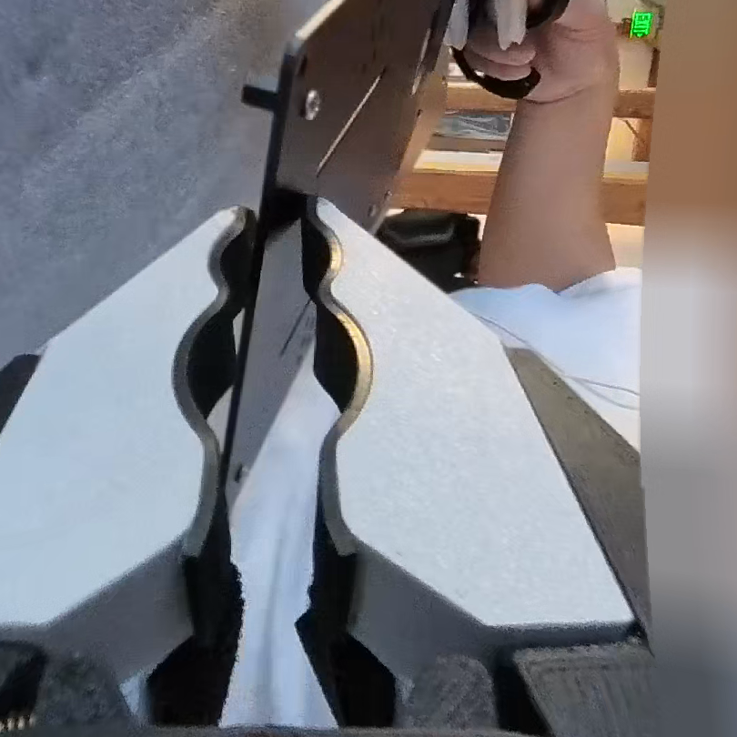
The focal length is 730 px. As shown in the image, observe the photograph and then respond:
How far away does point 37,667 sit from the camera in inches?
2.49

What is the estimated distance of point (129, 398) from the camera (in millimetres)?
87

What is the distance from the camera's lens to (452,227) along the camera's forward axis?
2796mm

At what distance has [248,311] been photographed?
0.137 metres

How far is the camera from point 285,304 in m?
0.164

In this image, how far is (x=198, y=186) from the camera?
22.0 cm

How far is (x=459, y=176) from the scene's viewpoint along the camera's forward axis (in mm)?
3014

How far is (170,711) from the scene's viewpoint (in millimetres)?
205

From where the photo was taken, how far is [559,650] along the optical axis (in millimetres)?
69
